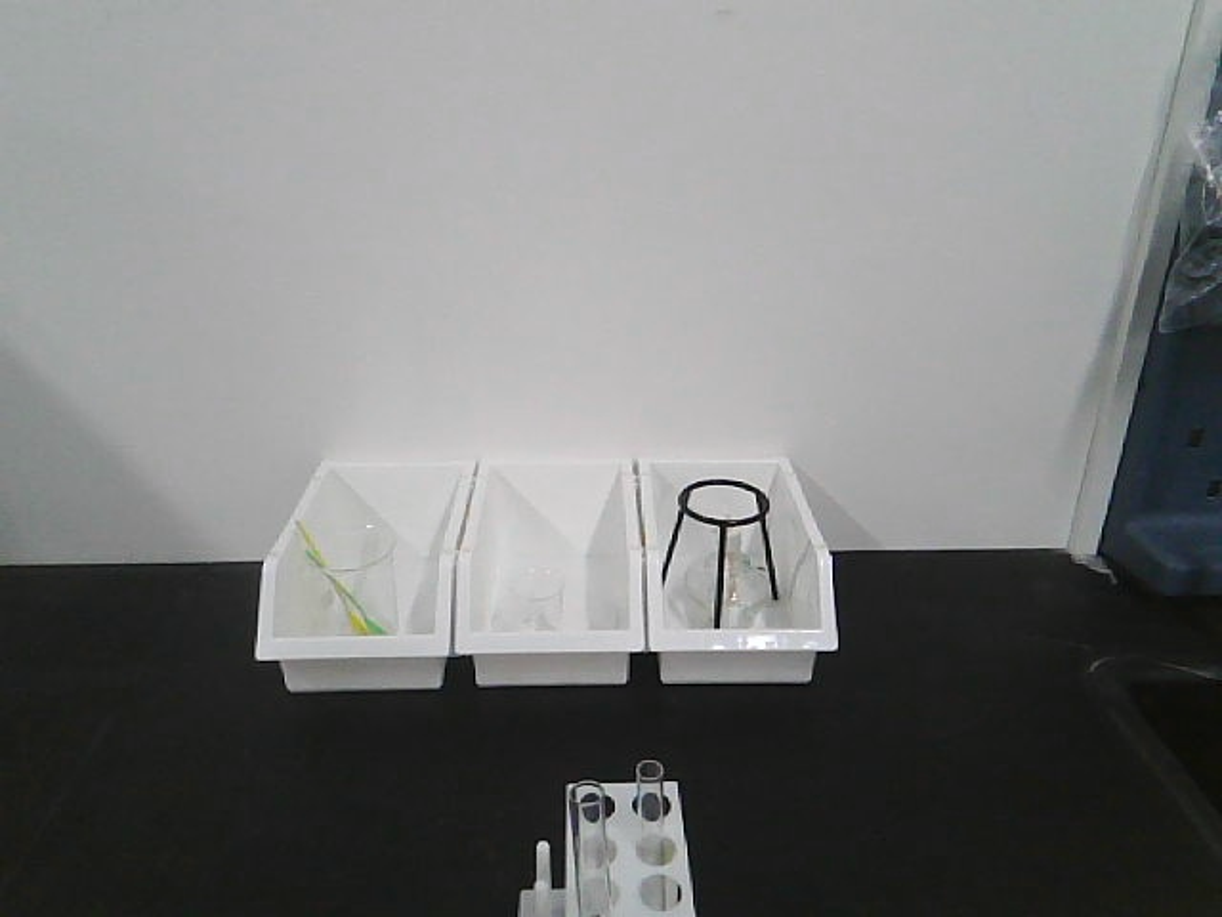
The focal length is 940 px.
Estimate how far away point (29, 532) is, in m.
0.963
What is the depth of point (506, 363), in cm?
90.6
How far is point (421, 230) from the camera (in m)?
0.854
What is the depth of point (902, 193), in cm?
85.7
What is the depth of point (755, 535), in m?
0.969
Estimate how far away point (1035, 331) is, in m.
0.918
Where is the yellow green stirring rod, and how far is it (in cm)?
(361, 619), 86.0 cm
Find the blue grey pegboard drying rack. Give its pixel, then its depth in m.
(1163, 514), 0.956 m
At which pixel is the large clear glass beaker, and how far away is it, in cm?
(358, 564), 95.7 cm
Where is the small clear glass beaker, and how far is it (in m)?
(541, 589), 0.920 m
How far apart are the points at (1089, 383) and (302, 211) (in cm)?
77.5
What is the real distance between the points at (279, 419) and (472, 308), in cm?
22.6
